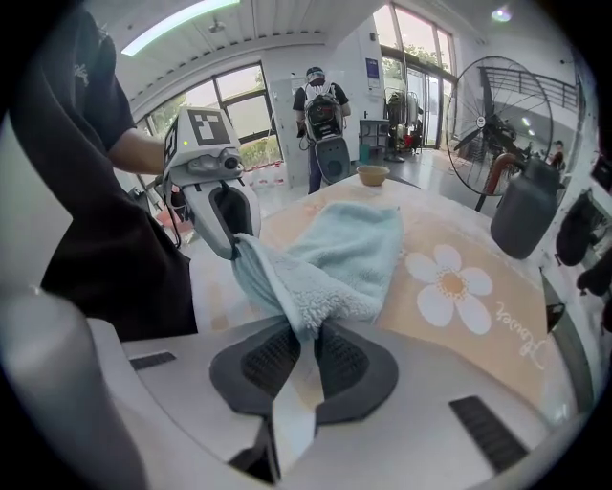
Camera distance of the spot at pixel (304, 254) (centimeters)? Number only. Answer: 22.7
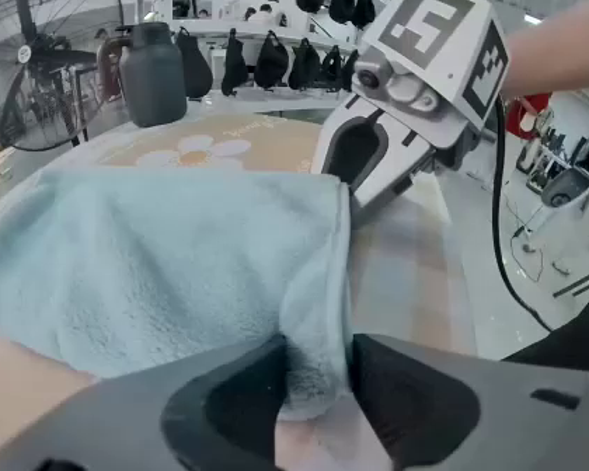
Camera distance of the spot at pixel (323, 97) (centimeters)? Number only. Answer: 119.9
